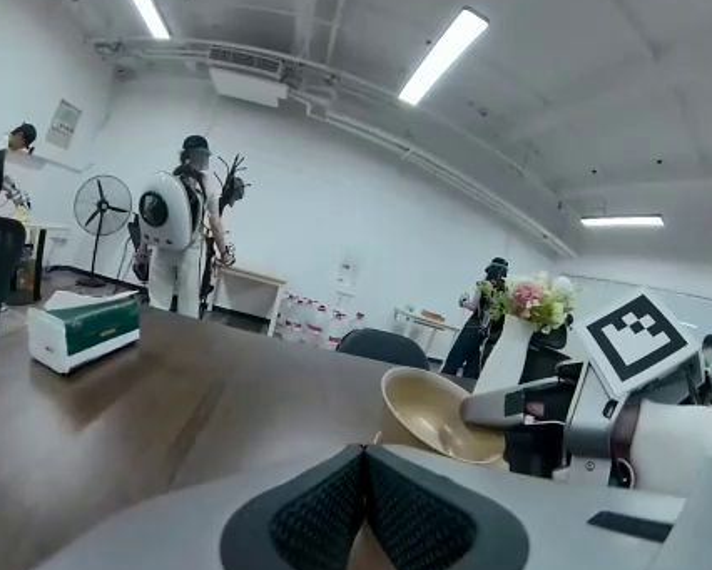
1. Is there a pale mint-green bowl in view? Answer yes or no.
no
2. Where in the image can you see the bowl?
[432, 408]
